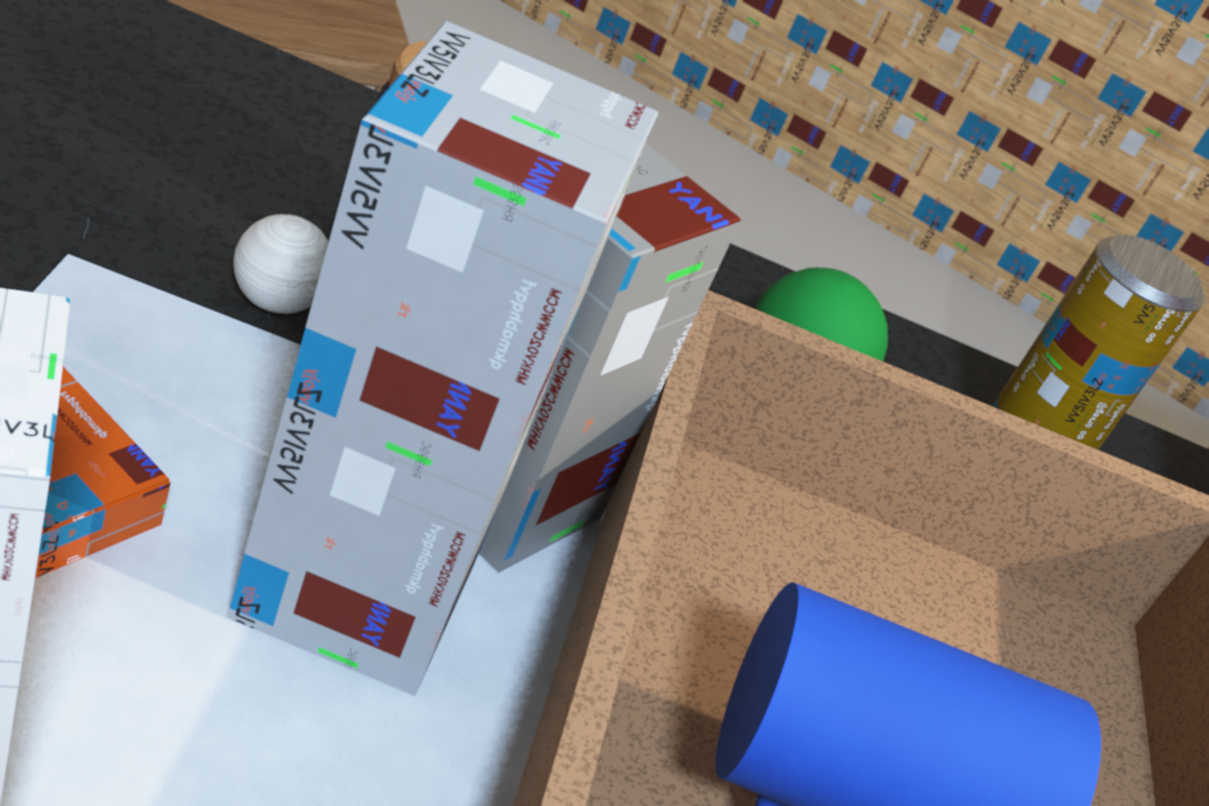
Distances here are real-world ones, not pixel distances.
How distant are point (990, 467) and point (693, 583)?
14.6 centimetres

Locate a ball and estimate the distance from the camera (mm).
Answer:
(280,262), 644 mm

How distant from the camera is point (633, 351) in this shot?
1.819 ft

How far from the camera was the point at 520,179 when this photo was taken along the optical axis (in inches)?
16.38

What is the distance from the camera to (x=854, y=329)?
28.03 inches

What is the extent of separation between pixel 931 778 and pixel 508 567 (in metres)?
0.20

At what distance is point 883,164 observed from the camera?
113.08 inches

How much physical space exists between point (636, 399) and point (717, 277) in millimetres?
245

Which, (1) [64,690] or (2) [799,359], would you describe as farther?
(2) [799,359]

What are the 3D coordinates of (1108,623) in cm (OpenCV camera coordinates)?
(22.9, 10.0, 69.9)

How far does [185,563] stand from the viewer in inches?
21.70

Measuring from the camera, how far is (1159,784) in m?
0.62

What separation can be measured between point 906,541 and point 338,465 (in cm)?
30.6

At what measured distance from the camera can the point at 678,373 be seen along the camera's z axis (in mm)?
608

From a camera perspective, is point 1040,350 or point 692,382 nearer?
point 692,382

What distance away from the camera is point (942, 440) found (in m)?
0.67

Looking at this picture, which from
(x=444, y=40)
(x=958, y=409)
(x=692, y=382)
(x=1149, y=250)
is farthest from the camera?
(x=1149, y=250)

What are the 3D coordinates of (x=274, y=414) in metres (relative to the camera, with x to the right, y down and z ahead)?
(-0.134, 0.005, 0.624)
